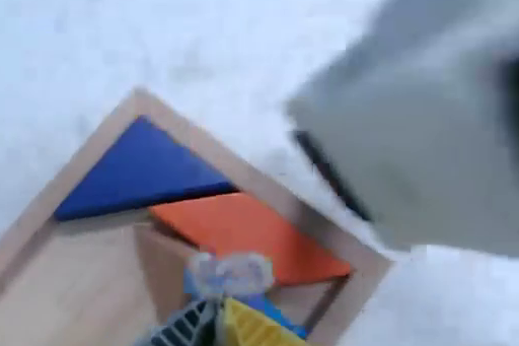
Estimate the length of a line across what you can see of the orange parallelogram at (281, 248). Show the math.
Physical size ≈ 6.3 cm
Edge pixels: (180, 201), (342, 276)
Size in pixels = √((342 − 180)² + (276 − 201)²) = 179 px
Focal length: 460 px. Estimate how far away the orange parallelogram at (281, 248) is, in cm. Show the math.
Depth = focal length × physical size / size in pixels = 460 × 6.3 / 179 = 16.2 cm
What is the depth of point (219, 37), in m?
0.195
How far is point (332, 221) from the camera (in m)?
0.160
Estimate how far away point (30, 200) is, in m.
0.183
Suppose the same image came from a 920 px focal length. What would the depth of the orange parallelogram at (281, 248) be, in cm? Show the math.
Depth = focal length × physical size / size in pixels = 920 × 6.3 / 179 = 32.4 cm
